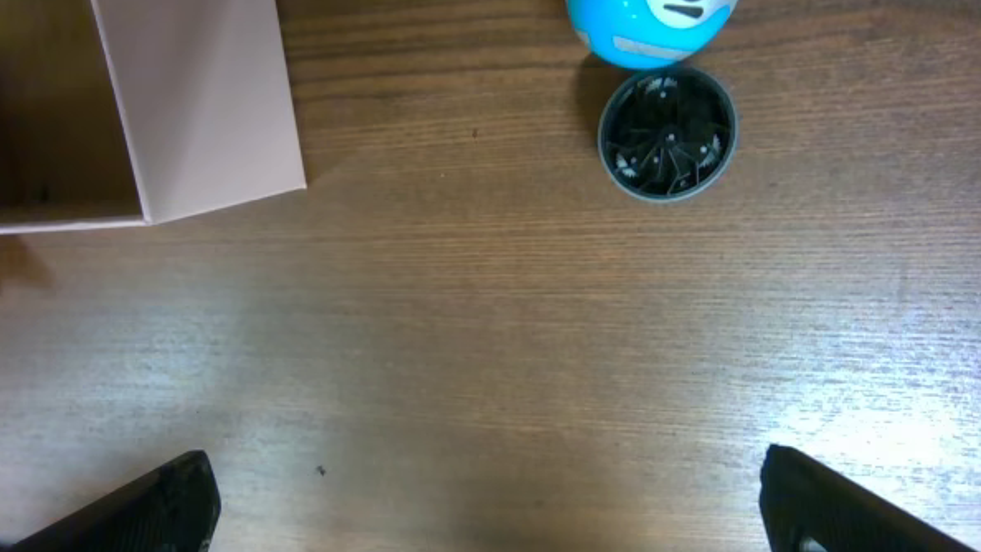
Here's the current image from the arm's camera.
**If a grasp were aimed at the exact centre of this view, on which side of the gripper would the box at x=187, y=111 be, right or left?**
left

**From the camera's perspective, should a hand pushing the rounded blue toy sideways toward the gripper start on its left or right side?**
right

